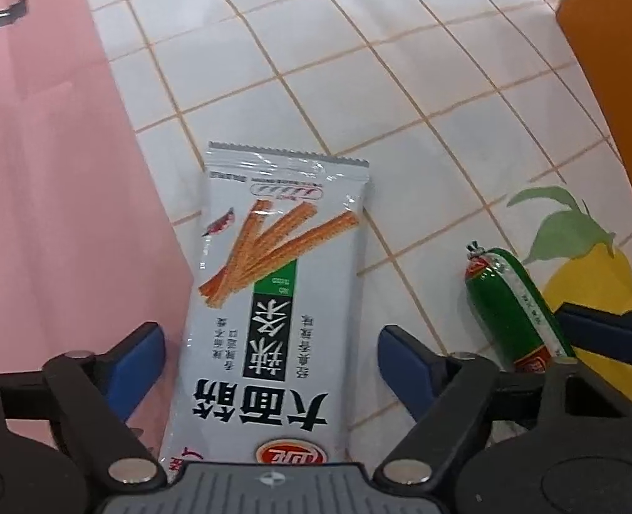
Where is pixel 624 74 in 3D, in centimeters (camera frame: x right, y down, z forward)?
(17.2, -9.4, 20.1)

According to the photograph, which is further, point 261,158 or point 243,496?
point 261,158

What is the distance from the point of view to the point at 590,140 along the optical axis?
217mm

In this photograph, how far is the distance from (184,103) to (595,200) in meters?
0.207

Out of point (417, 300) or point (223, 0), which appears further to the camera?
point (223, 0)

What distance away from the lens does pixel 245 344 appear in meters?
0.159

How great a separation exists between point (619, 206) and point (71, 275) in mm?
260

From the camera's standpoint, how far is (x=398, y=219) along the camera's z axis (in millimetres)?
189

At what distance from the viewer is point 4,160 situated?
0.594 ft

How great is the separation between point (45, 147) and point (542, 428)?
21.5 cm

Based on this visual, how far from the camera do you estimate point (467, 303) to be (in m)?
0.180

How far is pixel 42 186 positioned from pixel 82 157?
0.023 metres

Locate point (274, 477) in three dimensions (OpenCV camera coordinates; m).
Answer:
(-0.005, 0.032, 0.062)

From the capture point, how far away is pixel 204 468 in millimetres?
63

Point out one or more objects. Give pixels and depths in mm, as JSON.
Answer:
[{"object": "sausage", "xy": [513, 306], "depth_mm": 158}, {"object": "silver snack packet", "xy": [282, 281], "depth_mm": 168}]

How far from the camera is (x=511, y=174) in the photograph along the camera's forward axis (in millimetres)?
203

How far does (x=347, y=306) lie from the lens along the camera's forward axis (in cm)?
17.0
